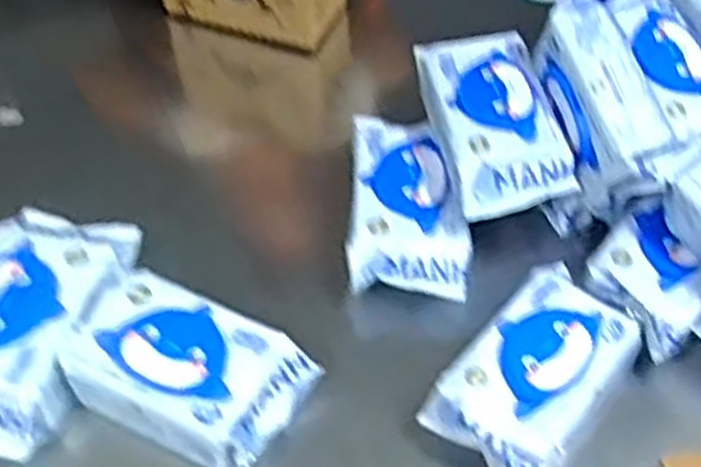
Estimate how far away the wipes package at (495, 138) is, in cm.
84.1
